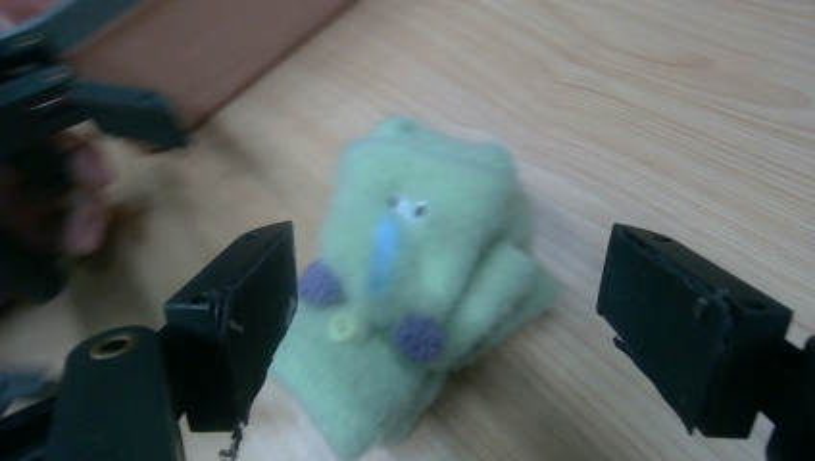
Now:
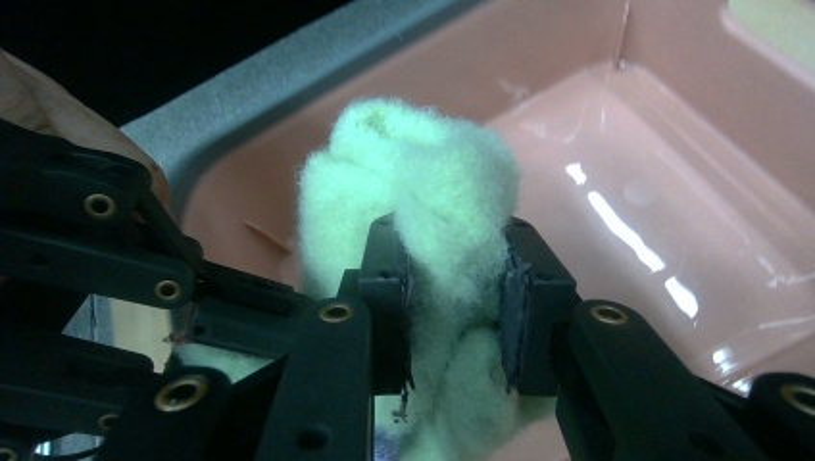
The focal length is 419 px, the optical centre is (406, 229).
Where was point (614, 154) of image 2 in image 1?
out of view
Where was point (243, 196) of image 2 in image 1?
out of view
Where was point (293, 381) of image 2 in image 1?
on the gripper
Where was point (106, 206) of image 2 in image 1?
moved
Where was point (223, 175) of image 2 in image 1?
out of view
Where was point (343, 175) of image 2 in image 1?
out of view
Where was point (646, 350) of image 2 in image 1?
on the gripper
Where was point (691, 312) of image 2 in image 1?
out of view
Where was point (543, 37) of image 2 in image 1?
out of view
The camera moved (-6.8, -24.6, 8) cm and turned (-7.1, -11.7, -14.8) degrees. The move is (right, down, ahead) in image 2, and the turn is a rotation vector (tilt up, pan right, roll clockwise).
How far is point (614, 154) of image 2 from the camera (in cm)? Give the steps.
Same point in image 1: out of view, so can't triangulate
Depth ≈ 22.5 cm
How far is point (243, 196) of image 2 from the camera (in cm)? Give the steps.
Same point in image 1: out of view, so can't triangulate
Depth ≈ 22.0 cm
